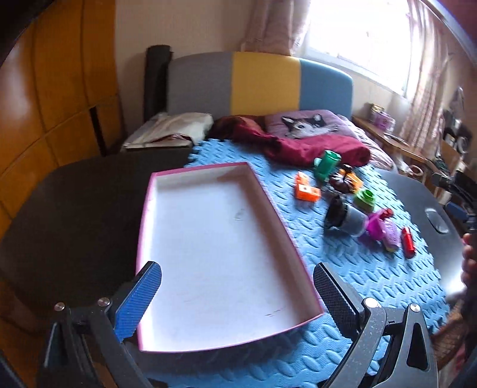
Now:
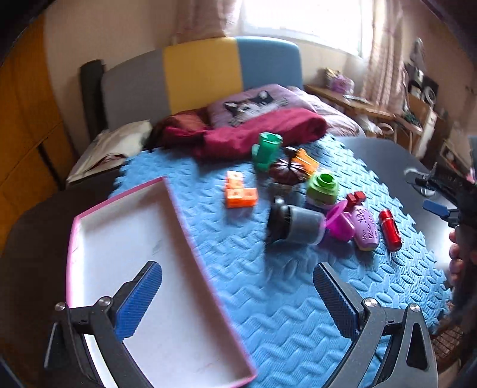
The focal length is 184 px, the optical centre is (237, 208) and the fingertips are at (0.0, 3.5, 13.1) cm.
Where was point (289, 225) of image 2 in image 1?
[345, 216]
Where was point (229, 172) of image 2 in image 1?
[299, 172]
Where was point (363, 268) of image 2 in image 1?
[387, 263]
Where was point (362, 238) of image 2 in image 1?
[388, 239]
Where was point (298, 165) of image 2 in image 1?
[350, 180]
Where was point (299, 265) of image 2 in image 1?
[346, 249]
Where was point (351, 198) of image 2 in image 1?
[383, 211]
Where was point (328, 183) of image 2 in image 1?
[370, 196]
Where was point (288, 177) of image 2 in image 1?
[342, 186]
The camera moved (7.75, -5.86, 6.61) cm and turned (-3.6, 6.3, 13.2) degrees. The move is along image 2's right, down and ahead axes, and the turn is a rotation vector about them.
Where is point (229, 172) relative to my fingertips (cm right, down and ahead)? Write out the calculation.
Same point in image 1: (299, 172)
Lens distortion: too large to triangulate
Depth ≈ 28.7 cm
Right of the camera = (x - centre x) × depth / focal length = (229 - 237) × 28.7 / 184 = -1.2 cm
Down from the camera = (y - centre y) × depth / focal length = (172 - 208) × 28.7 / 184 = -5.6 cm
Offset = (right, down, depth) - fingertips = (-1.2, -5.6, 28.7) - (0.0, 3.5, 13.1) = (-1.2, -9.1, 15.6) cm
Between the fingers? no
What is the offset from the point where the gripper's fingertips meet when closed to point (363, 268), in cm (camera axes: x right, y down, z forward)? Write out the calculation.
Same point in image 1: (387, 263)
Lens distortion: too large to triangulate
Depth ≈ 19.2 cm
Right of the camera ≈ 16.8 cm
Down from the camera ≈ 8.0 cm
Offset = (right, down, depth) - fingertips = (16.8, 8.0, 19.2) - (0.0, 3.5, 13.1) = (16.8, 4.5, 6.1) cm
Between the fingers? no
